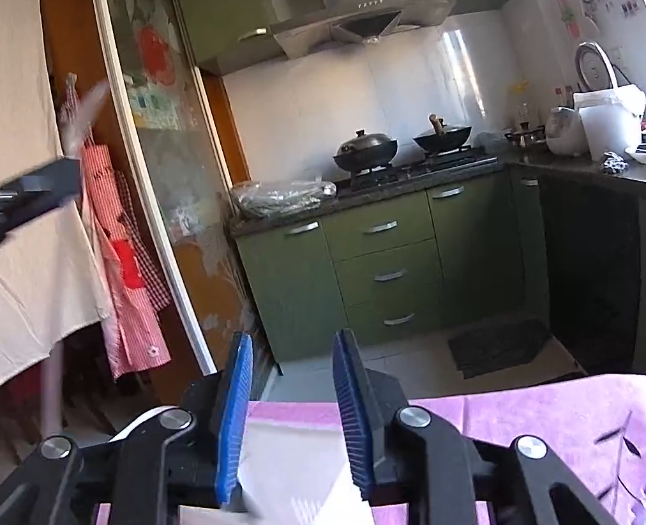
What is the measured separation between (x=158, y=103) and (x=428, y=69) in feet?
4.785

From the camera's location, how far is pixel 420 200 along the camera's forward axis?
162.6cm

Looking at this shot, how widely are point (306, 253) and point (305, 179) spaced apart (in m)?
0.574

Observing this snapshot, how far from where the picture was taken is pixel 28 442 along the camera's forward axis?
5.245 ft

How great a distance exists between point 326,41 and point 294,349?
5.318ft

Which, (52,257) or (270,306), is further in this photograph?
(270,306)

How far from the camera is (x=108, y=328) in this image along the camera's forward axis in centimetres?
113.8

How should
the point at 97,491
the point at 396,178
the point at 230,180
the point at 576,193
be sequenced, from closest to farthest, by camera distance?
the point at 97,491 → the point at 576,193 → the point at 396,178 → the point at 230,180

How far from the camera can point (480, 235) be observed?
164.3 centimetres

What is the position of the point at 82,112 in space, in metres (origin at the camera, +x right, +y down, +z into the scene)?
(-0.810, -0.513, 1.088)

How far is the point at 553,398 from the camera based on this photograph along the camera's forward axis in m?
0.334

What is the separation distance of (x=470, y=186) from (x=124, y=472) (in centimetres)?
170.6

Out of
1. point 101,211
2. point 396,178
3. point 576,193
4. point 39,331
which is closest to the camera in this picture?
point 39,331

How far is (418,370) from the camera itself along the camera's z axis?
5.488 ft

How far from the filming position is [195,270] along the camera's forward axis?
54.13 inches

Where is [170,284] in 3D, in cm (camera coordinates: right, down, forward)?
(-48.7, 7.3, 119.8)

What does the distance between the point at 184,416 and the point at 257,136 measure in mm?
2204

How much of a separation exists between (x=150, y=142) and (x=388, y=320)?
127.5 centimetres

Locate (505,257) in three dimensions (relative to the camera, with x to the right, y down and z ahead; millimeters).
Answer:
(838, -17, 1663)

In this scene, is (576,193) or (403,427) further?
(576,193)

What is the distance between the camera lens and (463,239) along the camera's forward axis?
5.437 feet

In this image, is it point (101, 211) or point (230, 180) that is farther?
point (230, 180)

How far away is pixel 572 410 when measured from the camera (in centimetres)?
30.6
